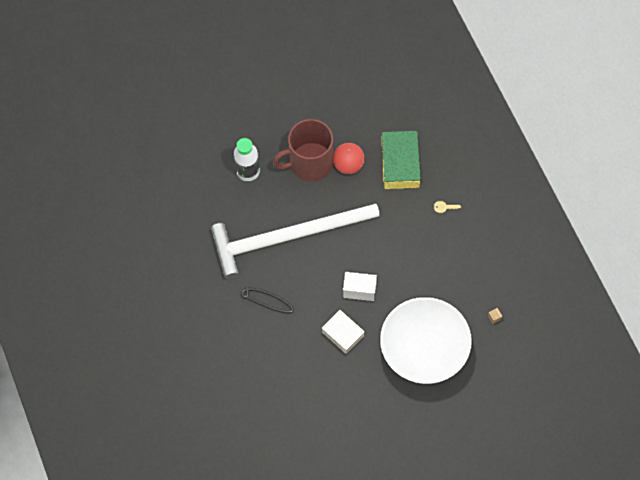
Q: Under 1.4 metres from the camera, the sponge at x=400, y=159?
A: No.
Q: What's the z-distance of the bowl at x=425, y=340 from the camera? In metres, please. A rough figure will do. Just the number.
A: 2.8
Q: Tell me the distance from the viewpoint to the spot at x=406, y=323. In metres, please. A rough figure will do. Just the number.
A: 2.8
Q: Find the distance between the hammer at x=281, y=235 and the camera. In metres, please. A rough figure will do. Just the number.
A: 2.9
